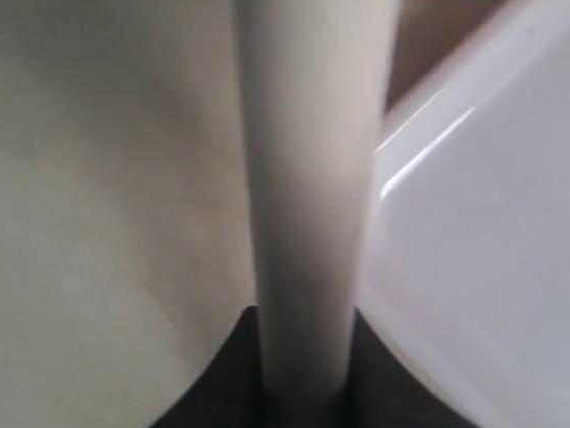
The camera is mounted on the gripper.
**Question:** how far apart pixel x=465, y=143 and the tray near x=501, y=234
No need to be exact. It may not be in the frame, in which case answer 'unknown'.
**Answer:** 0.03 meters

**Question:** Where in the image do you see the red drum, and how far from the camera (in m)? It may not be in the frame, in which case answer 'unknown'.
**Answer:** unknown

